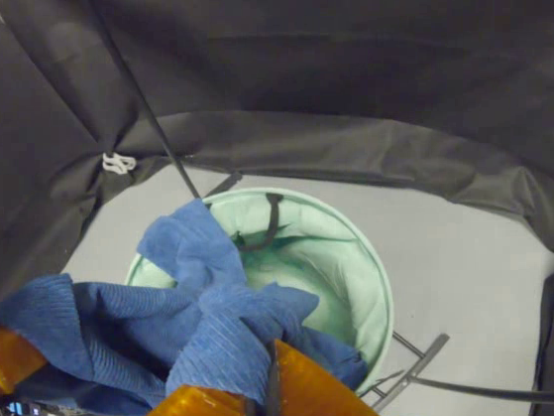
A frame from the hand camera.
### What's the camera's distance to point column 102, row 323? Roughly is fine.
Maybe 18 centimetres.

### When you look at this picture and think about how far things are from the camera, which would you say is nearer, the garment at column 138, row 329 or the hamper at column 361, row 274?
The garment is closer to the camera.

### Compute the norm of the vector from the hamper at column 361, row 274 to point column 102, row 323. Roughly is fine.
Around 34 centimetres, point to point.

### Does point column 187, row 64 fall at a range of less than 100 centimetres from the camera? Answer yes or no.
Yes.

